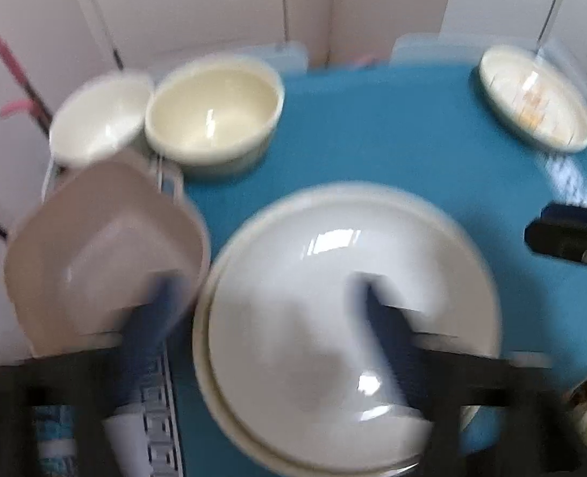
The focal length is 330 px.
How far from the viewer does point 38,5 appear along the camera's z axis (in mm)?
470

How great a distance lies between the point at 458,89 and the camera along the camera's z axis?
0.306 m

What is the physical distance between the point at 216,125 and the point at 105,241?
0.134 meters

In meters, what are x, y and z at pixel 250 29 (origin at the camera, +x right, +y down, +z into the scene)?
(-0.132, -0.689, 0.930)

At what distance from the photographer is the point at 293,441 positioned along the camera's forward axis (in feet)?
0.526

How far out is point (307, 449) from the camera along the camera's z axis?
158 millimetres

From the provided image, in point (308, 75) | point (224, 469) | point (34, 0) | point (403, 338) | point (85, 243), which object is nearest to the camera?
point (403, 338)

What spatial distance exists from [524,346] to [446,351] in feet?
0.606

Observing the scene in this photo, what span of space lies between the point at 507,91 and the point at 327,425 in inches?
14.77

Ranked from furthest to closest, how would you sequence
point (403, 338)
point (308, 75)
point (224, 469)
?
point (308, 75)
point (224, 469)
point (403, 338)

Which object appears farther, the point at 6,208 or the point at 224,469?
the point at 6,208

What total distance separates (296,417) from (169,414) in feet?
0.255

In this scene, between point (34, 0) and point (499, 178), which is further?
point (34, 0)

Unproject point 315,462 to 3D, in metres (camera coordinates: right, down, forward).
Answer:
(0.014, 0.124, 0.151)

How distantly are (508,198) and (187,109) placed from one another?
0.953 feet

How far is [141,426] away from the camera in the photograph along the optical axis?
0.168 metres

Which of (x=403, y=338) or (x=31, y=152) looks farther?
(x=31, y=152)

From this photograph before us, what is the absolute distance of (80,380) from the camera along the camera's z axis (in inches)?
2.40

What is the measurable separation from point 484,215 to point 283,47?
3.423ft

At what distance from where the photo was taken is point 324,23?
0.986m

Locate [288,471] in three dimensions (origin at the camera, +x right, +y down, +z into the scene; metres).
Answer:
(0.000, 0.129, 0.150)

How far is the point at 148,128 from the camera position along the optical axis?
215mm

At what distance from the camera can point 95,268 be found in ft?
0.709
